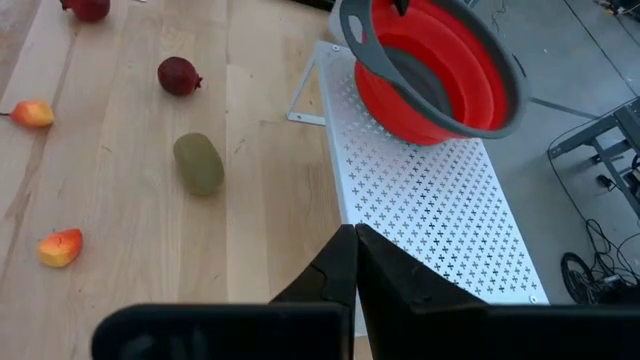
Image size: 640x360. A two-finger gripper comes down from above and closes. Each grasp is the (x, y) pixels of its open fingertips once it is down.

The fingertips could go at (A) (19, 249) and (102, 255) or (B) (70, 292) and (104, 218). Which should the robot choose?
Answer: A

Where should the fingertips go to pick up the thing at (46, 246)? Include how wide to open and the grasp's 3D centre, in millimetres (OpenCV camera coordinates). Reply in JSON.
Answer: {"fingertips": [[33, 244], [93, 251]], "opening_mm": 47, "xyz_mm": [-240, 62, 298]}

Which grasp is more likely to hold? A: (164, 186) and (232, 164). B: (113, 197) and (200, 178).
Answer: A

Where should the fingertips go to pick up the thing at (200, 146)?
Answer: [[166, 181], [222, 155]]

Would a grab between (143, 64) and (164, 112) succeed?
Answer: No

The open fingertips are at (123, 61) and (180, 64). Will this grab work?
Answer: No

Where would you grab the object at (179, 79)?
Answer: [[153, 84], [207, 83]]

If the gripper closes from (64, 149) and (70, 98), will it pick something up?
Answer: No

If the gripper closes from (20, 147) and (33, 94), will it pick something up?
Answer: Yes

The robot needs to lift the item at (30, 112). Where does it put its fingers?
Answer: [[3, 121], [62, 117]]

